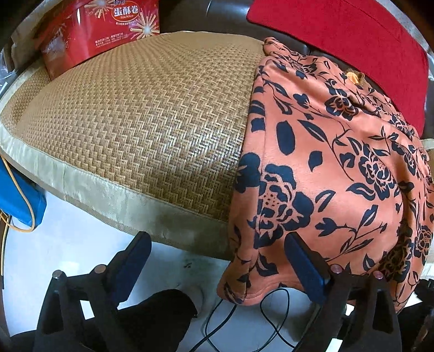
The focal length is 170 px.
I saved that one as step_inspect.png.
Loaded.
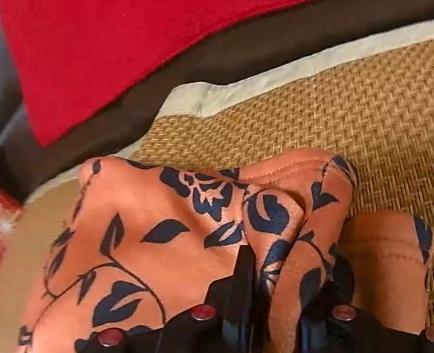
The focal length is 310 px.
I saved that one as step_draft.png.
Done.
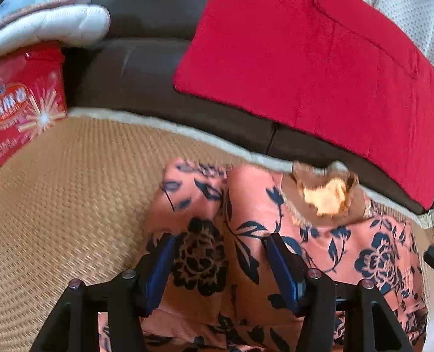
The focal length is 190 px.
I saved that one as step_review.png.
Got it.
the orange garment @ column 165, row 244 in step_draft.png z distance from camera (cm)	15.8
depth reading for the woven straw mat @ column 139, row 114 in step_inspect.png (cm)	15.7
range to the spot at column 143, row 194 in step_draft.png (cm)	18.0
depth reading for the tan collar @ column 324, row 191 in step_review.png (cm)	25.5
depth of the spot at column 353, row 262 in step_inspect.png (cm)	13.1
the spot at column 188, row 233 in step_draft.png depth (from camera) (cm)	15.7
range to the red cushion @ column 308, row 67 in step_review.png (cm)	31.7
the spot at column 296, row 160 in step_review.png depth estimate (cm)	36.6
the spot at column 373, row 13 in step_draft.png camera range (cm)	24.4
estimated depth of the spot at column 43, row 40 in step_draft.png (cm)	39.3
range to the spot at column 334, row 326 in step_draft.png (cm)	7.5
